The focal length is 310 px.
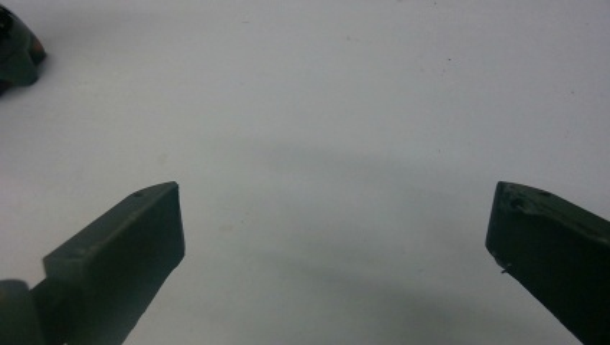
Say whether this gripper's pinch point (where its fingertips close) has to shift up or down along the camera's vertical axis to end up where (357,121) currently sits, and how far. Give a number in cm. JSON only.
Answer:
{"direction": "up", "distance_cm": 3.4}

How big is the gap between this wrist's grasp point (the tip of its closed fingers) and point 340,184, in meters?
0.039

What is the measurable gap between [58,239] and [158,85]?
10.5 centimetres

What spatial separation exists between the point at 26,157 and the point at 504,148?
0.863 ft

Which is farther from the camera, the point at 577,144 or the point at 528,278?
the point at 577,144

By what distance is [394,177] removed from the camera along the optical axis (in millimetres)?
150

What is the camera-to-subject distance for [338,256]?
0.440ft

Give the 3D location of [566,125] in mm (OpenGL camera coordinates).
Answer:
(128, 23, -152)

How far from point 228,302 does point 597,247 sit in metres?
0.120

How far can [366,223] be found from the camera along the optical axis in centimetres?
14.0

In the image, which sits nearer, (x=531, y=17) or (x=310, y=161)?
(x=310, y=161)

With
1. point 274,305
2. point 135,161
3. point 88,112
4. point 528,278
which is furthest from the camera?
point 88,112

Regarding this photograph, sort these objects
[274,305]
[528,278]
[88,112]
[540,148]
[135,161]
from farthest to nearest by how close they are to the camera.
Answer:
[88,112] > [135,161] > [540,148] > [274,305] > [528,278]

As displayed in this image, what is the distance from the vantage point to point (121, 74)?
0.211 meters

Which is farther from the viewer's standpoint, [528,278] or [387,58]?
[387,58]

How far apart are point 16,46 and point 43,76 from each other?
0.022 meters

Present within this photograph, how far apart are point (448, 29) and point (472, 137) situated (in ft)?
0.269

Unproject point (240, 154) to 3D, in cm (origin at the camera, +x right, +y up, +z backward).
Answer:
(-3.4, 0.9, -16.6)

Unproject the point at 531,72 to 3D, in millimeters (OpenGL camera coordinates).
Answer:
(125, 55, -170)

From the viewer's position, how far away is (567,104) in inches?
6.22

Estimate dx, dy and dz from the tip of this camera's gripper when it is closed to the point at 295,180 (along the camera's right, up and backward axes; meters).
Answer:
(-0.013, 0.002, -0.043)

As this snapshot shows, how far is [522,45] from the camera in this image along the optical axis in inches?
7.12

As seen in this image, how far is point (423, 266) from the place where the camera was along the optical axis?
128 millimetres

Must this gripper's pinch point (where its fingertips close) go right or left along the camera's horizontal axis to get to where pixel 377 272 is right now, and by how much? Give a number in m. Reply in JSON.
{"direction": "right", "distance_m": 0.021}

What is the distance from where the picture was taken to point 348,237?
13.8cm

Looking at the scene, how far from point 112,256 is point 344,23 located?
0.650ft

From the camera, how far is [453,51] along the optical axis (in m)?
0.185
